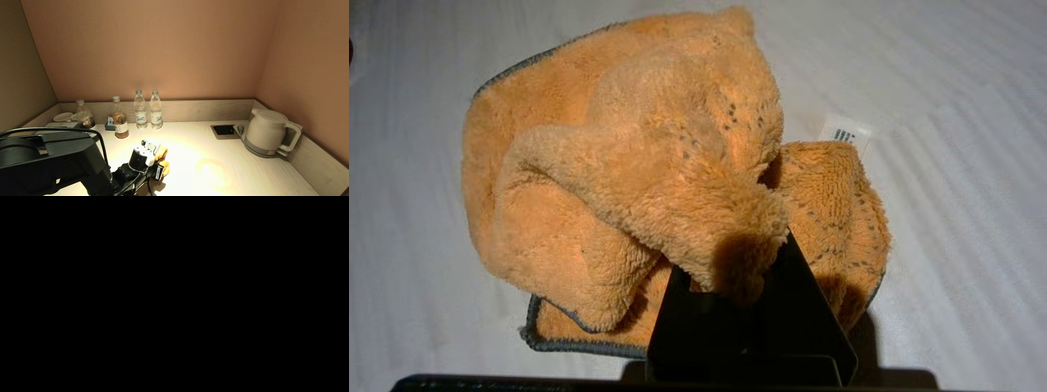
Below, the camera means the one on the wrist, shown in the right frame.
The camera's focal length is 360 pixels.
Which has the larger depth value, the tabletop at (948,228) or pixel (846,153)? tabletop at (948,228)
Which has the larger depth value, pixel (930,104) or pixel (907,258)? pixel (930,104)
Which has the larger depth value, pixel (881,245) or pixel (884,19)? pixel (884,19)
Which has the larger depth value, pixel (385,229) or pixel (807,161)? pixel (385,229)
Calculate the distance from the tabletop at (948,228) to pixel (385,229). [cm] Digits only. 26.7
